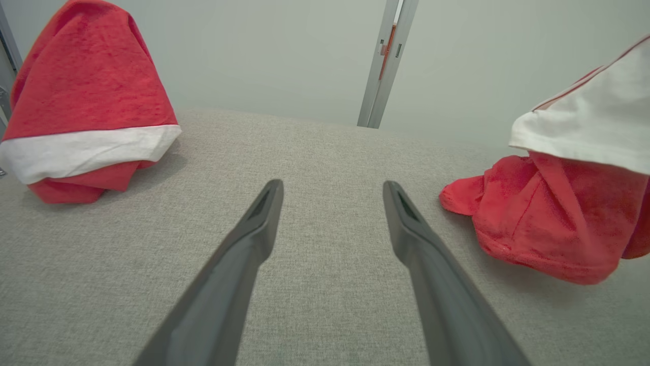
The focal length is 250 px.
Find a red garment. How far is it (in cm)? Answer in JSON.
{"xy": [558, 210], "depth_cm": 19.3}
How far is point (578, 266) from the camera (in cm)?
18.2
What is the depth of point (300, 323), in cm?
17.3
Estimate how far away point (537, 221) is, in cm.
19.7
